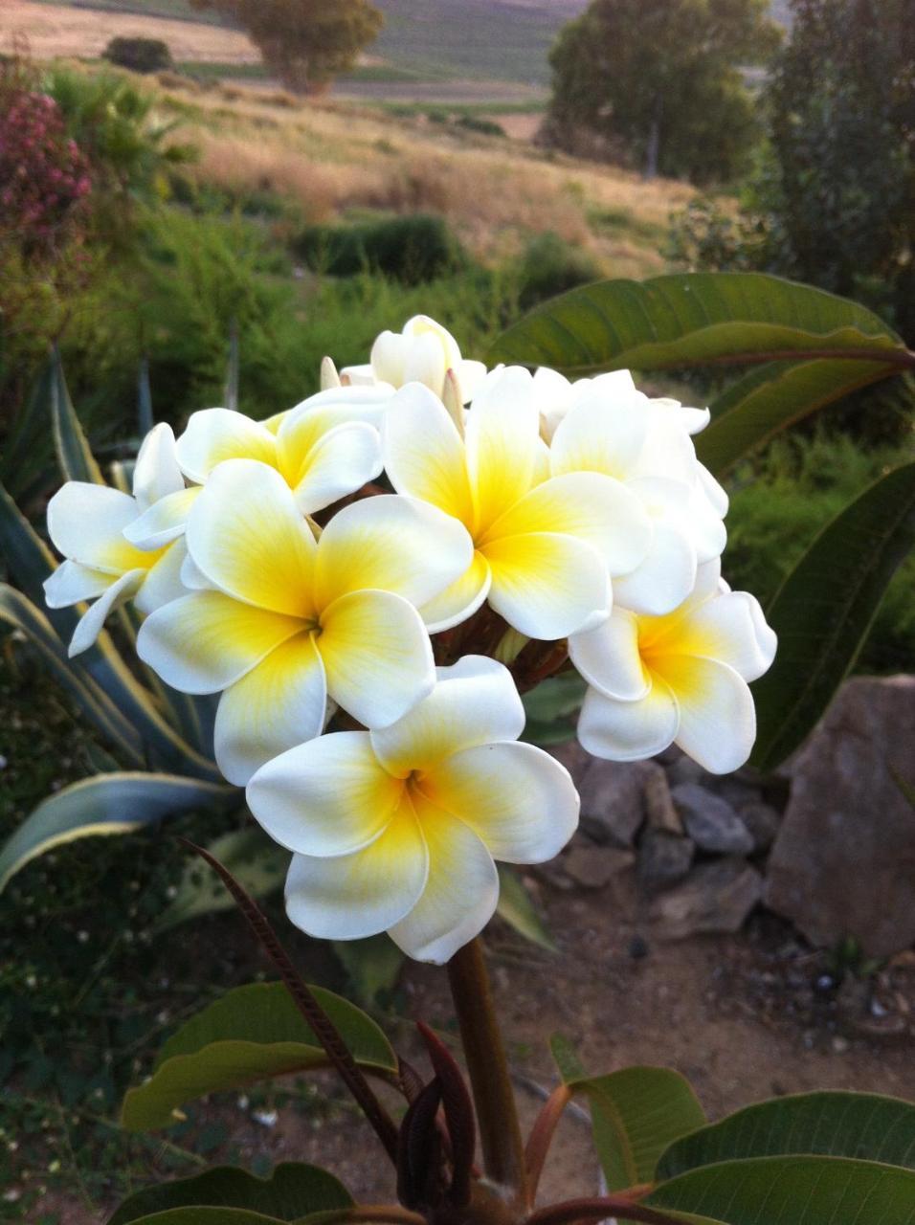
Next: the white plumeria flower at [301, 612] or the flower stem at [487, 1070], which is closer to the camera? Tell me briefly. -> The white plumeria flower is nearer.
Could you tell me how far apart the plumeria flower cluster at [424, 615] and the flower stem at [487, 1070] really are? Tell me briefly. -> About 16.6cm apart.
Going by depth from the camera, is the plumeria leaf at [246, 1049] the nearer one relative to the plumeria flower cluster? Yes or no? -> No
